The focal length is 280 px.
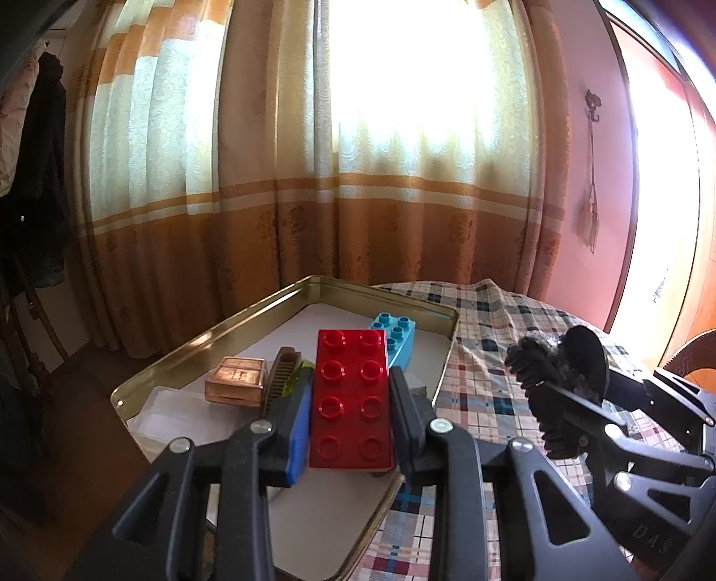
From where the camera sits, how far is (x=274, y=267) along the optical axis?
0.755 m

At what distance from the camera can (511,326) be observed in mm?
342

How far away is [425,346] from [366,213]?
1.585 ft

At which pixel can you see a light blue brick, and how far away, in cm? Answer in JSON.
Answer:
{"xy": [396, 338], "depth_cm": 19.2}

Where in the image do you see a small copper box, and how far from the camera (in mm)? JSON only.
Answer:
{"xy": [235, 380], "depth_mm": 176}

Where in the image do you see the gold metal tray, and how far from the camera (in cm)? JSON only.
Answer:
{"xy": [179, 353], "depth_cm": 19.5}

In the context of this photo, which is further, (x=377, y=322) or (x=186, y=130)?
(x=186, y=130)

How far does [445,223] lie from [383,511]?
0.672m

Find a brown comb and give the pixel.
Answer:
(280, 378)

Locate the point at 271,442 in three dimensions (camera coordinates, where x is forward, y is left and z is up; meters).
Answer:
(0.073, 0.024, -0.041)

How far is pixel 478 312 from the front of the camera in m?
0.385

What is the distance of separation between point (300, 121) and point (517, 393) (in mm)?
753

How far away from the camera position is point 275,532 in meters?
0.115

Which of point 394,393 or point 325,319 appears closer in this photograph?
point 394,393

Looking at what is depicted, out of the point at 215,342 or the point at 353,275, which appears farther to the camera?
the point at 353,275

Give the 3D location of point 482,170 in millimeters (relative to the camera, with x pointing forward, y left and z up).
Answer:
(618, -361, 369)

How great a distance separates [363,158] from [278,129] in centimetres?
24.8

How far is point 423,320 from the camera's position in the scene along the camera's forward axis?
309 mm

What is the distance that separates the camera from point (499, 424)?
0.200 meters

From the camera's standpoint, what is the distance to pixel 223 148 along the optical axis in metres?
0.541

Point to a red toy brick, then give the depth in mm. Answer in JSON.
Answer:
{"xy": [351, 398], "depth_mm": 102}

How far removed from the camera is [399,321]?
205 mm
